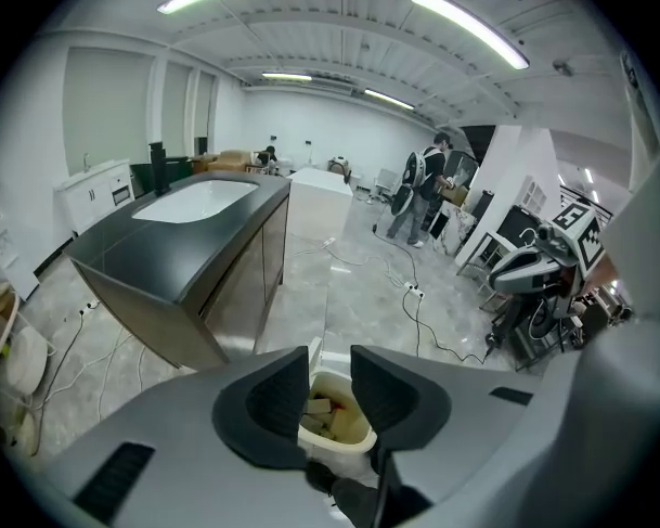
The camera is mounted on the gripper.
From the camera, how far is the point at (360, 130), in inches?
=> About 154.8 inches.
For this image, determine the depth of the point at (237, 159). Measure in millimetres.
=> 2652 millimetres or so.
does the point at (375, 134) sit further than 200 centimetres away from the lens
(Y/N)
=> Y.
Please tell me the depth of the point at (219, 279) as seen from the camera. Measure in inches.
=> It's about 10.9 inches away.
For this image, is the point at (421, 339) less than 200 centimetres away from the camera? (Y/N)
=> Y.
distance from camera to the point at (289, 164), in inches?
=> 172.1 inches from the camera.
